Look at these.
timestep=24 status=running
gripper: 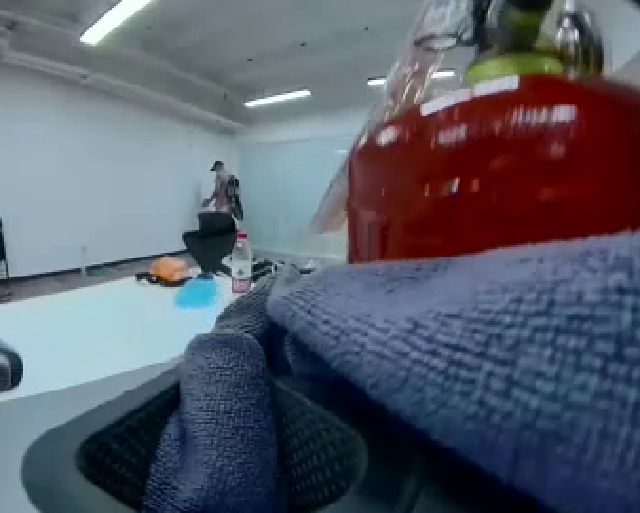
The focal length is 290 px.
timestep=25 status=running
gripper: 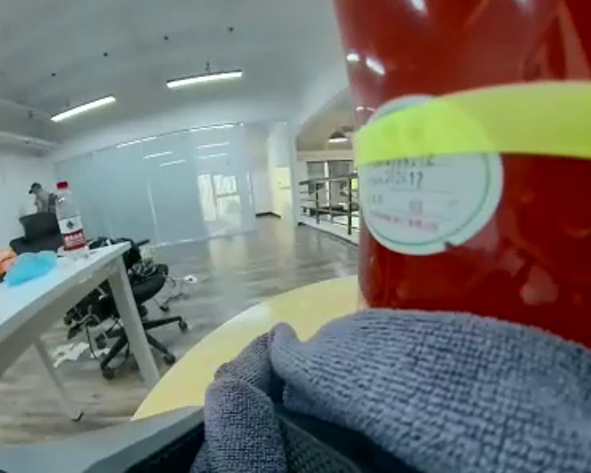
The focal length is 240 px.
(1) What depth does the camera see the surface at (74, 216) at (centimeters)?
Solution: approx. 50.5 centimeters
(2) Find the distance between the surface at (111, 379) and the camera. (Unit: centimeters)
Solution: approx. 95.7 centimeters
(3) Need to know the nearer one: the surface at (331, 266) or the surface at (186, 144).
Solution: the surface at (331, 266)
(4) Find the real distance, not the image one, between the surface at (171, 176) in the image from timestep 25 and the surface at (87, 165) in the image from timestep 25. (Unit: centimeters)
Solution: approx. 196.3 centimeters
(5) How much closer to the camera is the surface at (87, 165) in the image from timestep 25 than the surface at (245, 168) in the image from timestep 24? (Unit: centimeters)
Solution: 194.7 centimeters
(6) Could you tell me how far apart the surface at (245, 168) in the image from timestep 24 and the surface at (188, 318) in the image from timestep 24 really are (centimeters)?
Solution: approx. 584.3 centimeters
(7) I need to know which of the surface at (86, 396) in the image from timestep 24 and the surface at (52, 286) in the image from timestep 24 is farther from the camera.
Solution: the surface at (52, 286) in the image from timestep 24
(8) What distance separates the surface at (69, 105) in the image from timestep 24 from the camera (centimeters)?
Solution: approx. 259.8 centimeters
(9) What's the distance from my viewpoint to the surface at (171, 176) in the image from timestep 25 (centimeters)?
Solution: approx. 475.3 centimeters
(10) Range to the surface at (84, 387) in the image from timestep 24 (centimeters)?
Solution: approx. 37.1 centimeters
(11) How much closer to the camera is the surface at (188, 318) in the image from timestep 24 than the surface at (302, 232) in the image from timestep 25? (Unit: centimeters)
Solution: 398.7 centimeters
